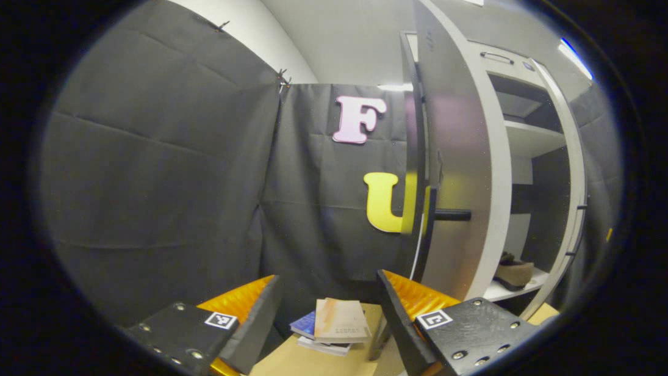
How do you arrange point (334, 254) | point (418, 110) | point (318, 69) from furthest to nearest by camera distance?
point (318, 69) → point (334, 254) → point (418, 110)

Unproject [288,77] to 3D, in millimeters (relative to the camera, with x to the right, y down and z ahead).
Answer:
(-325, -909, 1183)

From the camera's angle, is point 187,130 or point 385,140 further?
point 385,140

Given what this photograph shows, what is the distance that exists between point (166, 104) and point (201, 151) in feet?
0.834

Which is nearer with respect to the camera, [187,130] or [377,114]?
[187,130]

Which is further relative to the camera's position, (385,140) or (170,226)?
(385,140)

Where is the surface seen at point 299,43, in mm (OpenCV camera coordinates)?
(-456, -2340, 2021)

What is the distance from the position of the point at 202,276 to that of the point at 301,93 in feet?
4.167

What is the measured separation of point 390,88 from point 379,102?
0.183 meters

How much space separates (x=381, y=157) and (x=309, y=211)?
0.505 metres

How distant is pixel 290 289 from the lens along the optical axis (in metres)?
0.916

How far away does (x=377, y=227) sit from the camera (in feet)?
3.022

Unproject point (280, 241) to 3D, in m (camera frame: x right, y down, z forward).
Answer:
(-0.274, 0.316, 0.948)

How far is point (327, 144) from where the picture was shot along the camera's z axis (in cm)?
105.2

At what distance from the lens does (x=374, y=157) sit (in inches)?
40.89

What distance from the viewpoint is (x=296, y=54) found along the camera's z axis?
2.053 meters

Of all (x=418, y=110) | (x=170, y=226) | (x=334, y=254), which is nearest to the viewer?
(x=418, y=110)

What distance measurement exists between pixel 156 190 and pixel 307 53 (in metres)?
2.954

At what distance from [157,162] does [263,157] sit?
0.591 metres

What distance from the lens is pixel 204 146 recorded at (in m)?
0.612

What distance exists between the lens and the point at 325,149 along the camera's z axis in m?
1.047

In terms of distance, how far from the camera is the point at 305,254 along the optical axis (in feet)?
3.086

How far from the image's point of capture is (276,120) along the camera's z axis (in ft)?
3.472
